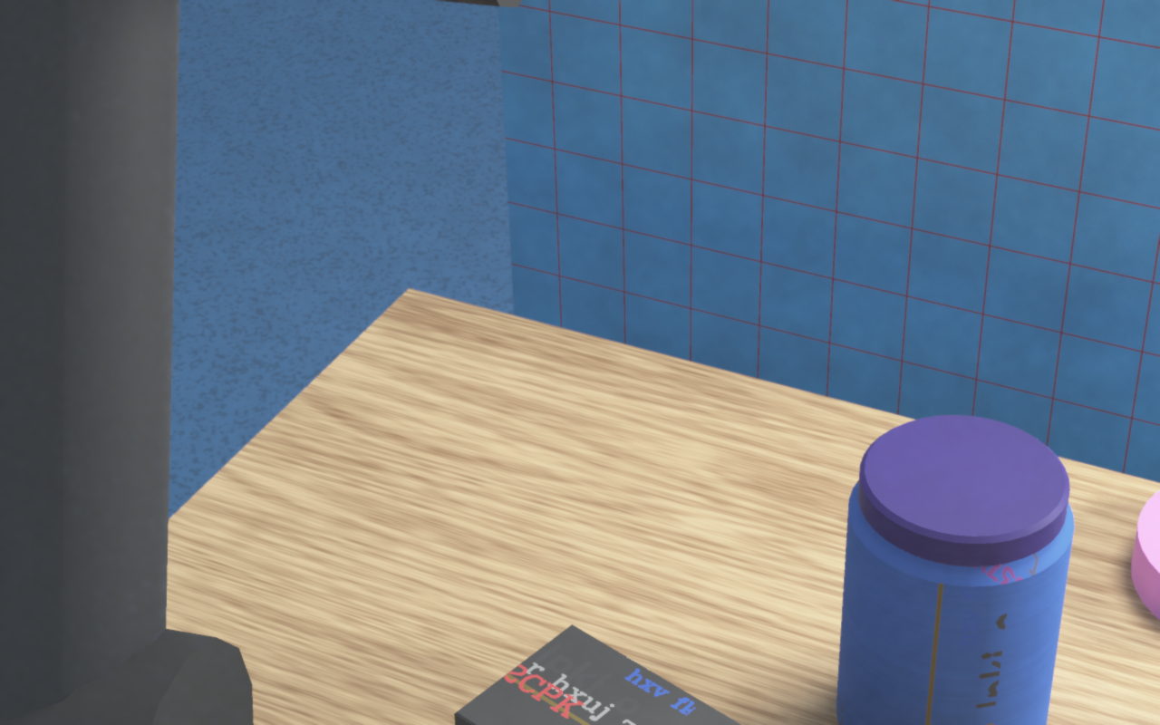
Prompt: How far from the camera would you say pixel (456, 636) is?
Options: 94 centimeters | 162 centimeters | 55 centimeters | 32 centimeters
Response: 94 centimeters

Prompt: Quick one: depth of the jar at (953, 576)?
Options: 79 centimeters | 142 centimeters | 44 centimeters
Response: 79 centimeters

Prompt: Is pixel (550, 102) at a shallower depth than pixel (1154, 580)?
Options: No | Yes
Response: No

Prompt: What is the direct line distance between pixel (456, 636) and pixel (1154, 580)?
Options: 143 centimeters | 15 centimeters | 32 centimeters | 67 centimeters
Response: 32 centimeters

